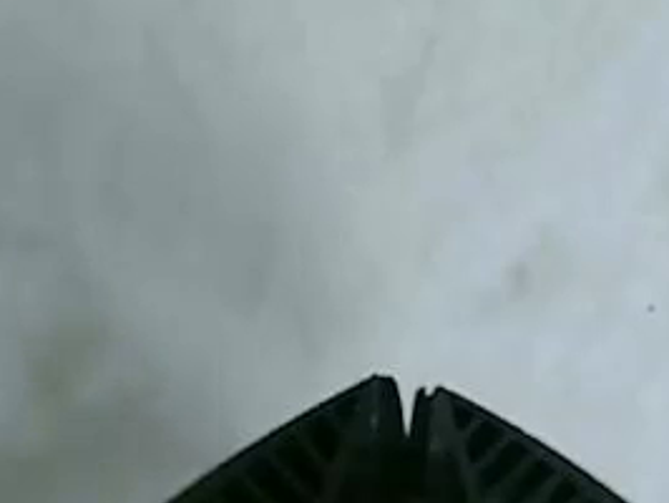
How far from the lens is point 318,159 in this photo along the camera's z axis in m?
0.163

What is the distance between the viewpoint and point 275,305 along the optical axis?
161mm

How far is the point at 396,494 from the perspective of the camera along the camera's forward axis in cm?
12.6

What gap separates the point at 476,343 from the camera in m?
0.170

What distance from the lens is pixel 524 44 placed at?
173 millimetres

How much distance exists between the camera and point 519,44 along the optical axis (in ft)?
0.566

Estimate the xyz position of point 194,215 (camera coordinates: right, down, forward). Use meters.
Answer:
(-0.019, -0.005, 0.159)

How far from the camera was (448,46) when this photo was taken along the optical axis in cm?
16.9

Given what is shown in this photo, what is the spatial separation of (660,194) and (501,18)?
0.039 m

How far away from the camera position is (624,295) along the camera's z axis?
0.581ft

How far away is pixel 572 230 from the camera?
0.573 feet

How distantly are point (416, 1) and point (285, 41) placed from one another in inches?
0.83

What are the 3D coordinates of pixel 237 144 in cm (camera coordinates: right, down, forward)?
(-1.3, -1.5, 16.0)

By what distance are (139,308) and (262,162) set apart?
26 millimetres

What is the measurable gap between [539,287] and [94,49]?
2.87 inches

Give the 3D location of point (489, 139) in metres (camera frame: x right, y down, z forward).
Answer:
(0.023, -0.017, 0.171)
